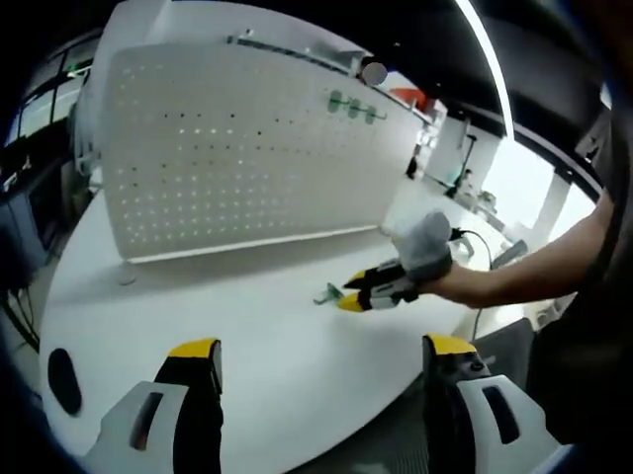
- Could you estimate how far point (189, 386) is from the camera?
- 5.4 cm
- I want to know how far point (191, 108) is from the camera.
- 21.4 cm
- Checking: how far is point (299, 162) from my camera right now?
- 37.6 cm
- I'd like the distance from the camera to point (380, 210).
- 61.9 cm
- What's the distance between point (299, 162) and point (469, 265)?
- 68.9 cm
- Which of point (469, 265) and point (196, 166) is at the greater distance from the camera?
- point (469, 265)
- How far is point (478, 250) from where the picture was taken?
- 79.6 cm
